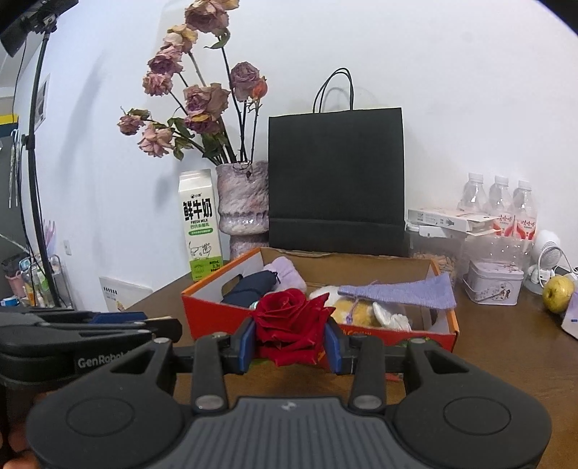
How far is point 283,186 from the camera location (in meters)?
0.490

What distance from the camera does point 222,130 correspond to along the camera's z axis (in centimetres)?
44.6

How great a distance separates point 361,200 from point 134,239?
80.8 centimetres

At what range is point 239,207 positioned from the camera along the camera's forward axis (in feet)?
1.690

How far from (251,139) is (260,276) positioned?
360mm

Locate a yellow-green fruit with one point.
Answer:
(558, 292)

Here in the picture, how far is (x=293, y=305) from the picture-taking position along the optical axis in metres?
0.146

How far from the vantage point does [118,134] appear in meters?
0.754

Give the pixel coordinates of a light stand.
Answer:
(31, 143)

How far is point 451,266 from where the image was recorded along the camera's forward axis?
42.0cm

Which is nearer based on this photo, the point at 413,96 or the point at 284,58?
the point at 413,96

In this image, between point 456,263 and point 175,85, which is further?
point 175,85

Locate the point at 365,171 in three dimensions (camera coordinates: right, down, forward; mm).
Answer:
(128, -150, 423)

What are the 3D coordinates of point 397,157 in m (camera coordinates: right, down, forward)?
(0.174, -0.166, 0.389)

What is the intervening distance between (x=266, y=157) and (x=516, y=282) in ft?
1.965

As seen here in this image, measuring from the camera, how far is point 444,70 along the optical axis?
38.5 cm

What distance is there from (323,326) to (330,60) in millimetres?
586

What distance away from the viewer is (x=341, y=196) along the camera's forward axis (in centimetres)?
45.4

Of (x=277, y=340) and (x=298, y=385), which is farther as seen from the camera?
(x=298, y=385)

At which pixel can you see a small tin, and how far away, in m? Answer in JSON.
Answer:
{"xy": [493, 285], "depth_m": 0.367}
